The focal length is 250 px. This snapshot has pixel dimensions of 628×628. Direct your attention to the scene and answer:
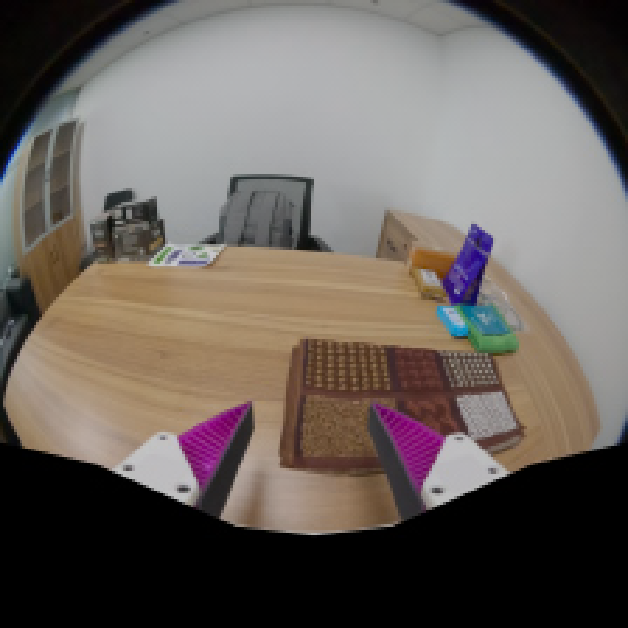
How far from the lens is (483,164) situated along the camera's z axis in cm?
90.7

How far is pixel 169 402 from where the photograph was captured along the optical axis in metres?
0.260

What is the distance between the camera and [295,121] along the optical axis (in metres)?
1.224

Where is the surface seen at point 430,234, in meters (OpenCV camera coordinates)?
(0.534, -0.365, 1.002)

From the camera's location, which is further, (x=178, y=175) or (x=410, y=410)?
(x=178, y=175)

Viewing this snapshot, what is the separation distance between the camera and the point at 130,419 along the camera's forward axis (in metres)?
0.222

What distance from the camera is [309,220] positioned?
1.112 meters

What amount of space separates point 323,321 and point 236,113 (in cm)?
160.5

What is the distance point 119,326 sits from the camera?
34.5cm

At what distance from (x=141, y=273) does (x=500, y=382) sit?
796mm

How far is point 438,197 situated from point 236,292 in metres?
1.606

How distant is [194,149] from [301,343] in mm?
1690

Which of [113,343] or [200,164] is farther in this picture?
[200,164]

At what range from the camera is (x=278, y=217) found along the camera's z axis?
100.3 centimetres

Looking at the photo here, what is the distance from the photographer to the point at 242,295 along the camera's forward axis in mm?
462

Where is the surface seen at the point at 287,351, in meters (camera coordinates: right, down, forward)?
(-0.040, 0.057, 0.360)

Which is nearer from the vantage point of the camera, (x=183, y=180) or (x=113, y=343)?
(x=113, y=343)
